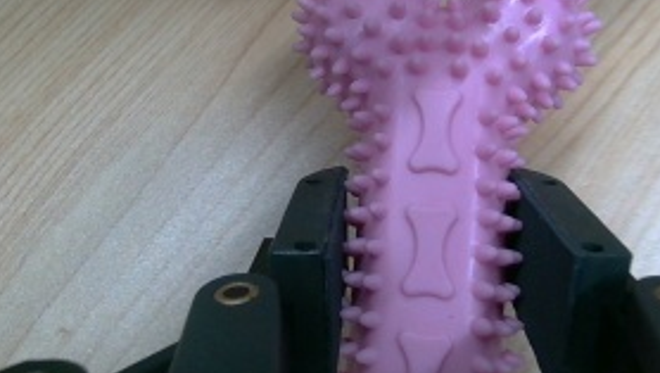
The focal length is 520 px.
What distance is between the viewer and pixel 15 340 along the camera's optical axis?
12.8 cm

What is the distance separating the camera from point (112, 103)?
13.8cm

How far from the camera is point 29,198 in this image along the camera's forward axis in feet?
0.442

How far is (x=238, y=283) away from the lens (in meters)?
0.072

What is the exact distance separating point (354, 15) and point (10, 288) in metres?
0.106

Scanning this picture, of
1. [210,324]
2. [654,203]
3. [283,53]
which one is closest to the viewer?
[210,324]

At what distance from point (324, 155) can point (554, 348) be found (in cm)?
7.1

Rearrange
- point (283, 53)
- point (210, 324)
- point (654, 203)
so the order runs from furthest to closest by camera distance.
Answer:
point (283, 53)
point (654, 203)
point (210, 324)

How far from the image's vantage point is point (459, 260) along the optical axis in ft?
0.238

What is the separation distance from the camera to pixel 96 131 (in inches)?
5.37

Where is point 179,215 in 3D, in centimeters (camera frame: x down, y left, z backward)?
(0.7, 3.6, -12.9)

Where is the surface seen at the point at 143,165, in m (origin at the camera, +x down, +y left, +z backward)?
(-0.005, 0.046, -0.133)

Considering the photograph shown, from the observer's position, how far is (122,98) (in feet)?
0.451

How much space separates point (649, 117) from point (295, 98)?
8.8 cm

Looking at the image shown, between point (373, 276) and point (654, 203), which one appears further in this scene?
point (654, 203)

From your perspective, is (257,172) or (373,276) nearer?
(373,276)

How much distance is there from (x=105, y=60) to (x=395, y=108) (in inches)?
3.74

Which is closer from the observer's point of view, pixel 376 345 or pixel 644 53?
pixel 376 345

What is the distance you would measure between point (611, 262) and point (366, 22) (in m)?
0.051

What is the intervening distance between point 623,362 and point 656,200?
0.063 metres

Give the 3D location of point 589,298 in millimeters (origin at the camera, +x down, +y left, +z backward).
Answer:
(16, -36, -69)

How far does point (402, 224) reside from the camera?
7.4 cm

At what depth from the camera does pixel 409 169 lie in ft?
0.248
